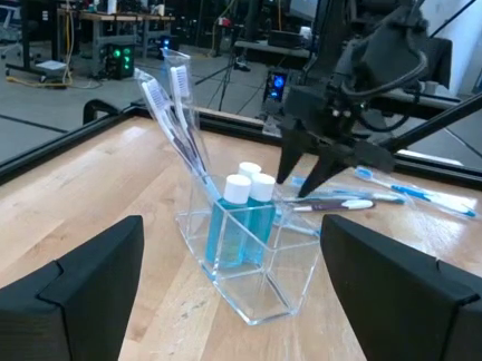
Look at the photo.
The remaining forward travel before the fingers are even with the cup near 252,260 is 216 mm.
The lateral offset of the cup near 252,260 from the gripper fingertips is 45 mm to the right.
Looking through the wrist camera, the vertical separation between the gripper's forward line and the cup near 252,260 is 162 mm down.
